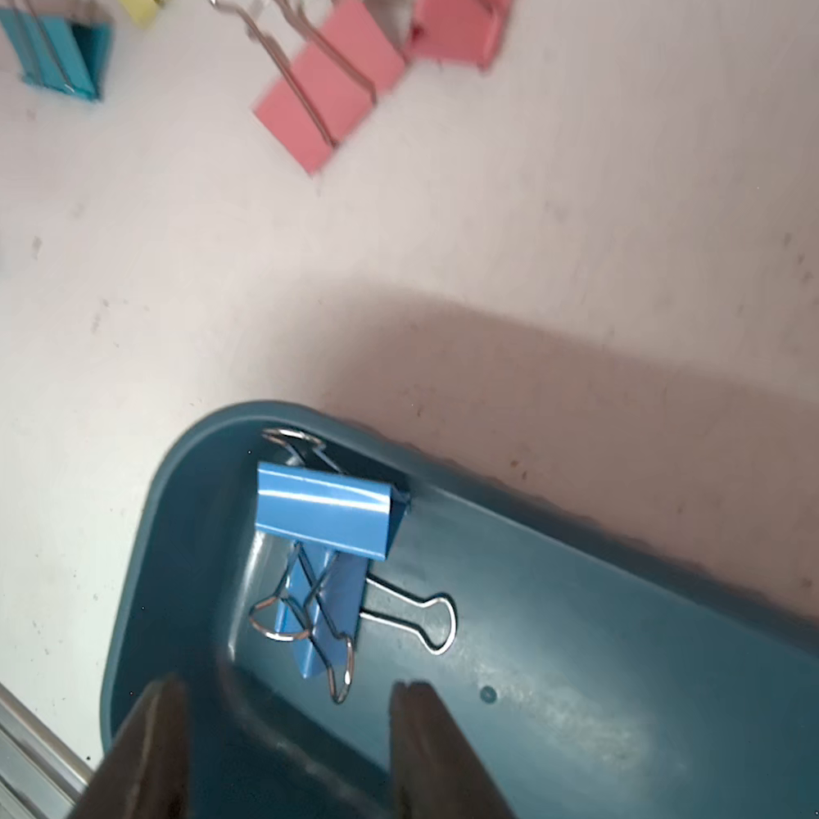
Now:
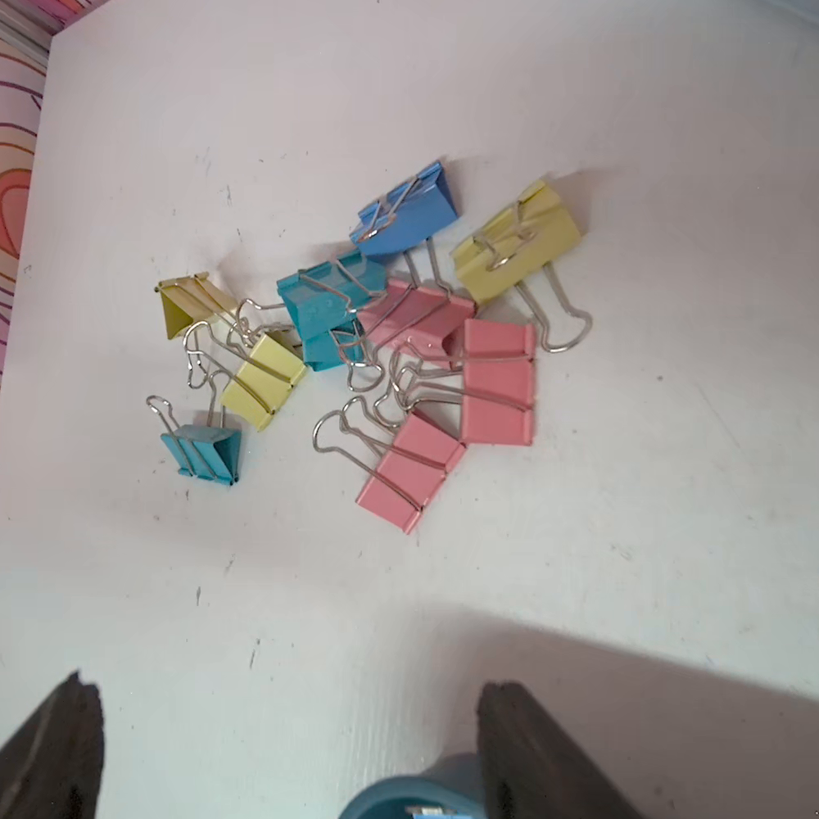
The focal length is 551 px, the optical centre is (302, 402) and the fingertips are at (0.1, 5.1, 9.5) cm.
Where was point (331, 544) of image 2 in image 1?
[213, 188]
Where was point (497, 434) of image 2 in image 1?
[451, 47]
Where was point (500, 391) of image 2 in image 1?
out of view
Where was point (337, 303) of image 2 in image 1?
out of view
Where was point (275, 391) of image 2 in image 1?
out of view
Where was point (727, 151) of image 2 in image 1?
out of view
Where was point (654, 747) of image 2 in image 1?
[524, 422]
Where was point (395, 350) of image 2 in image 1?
out of view
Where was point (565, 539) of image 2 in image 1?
[497, 192]
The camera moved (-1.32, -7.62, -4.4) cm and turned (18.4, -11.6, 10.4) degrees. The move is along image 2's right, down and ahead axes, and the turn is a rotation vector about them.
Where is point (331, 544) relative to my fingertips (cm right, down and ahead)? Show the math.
Match in image 1: (213, 188)
Lens distortion: small, but non-square pixels can throw off triangulation
Depth ≈ 30.8 cm
Right of the camera ≈ 1.6 cm
Down from the camera ≈ 7.4 cm
From the fingertips = (right, down, depth) − fingertips = (1.6, 7.4, 30.8) − (0.1, 5.1, 9.5) = (1.5, 2.3, 21.3) cm
Would closing now pinch that exact spot? no
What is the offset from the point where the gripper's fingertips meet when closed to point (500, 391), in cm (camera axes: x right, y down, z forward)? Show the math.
Match in image 1: out of view, so can't triangulate
Depth ≈ 25.3 cm
Right of the camera = (x − centre x) × depth / focal length = (500 − 302) × 25.3 / 551 = 9.1 cm
Down from the camera = (y − centre y) × depth / focal length = (391 − 402) × 25.3 / 551 = -0.5 cm
From the fingertips = (right, down, depth) − fingertips = (9.1, -0.5, 25.3) − (0.1, 5.1, 9.5) = (9.0, -5.6, 15.8) cm
Would closing now pinch that exact spot? no
